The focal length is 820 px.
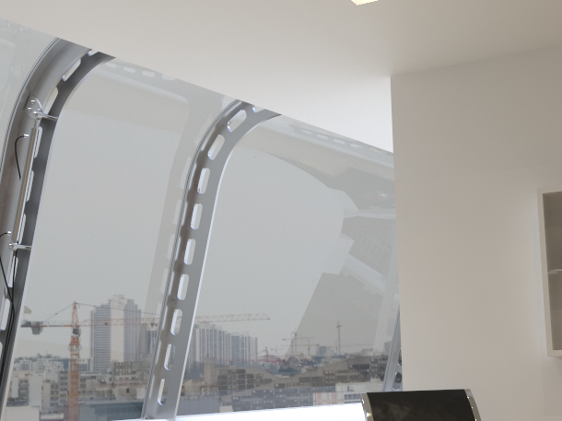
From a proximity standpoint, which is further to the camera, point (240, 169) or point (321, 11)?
point (240, 169)

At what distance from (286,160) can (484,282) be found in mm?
3161

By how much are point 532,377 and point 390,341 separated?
491cm

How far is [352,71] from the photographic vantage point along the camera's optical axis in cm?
509

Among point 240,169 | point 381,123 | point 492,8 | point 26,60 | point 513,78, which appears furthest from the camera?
point 240,169

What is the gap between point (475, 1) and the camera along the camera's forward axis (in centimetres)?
416

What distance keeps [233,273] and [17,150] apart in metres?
2.38

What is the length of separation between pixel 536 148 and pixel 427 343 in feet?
4.25

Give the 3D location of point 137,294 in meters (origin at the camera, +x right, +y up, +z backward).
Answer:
(-1.14, -0.67, -6.59)

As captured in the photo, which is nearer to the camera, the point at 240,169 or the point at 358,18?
the point at 358,18

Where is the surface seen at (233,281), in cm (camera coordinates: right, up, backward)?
(-42, -64, -735)

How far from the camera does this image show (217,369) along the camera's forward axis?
7.35 meters

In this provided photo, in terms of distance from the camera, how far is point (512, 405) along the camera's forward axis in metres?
4.46

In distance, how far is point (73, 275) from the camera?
6.14 metres

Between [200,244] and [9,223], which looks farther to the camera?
[200,244]

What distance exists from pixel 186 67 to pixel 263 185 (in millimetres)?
2546

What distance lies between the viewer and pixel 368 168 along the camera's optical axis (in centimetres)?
822

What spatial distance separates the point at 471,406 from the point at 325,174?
3.98 meters

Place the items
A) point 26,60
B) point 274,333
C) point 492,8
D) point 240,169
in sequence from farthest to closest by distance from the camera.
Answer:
point 274,333 > point 240,169 > point 26,60 > point 492,8

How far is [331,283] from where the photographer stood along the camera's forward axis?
8373 mm

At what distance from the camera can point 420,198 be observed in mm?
4943

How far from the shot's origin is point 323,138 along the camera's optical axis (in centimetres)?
748

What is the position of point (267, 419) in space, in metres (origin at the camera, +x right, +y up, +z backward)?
(-0.12, -1.89, -7.31)
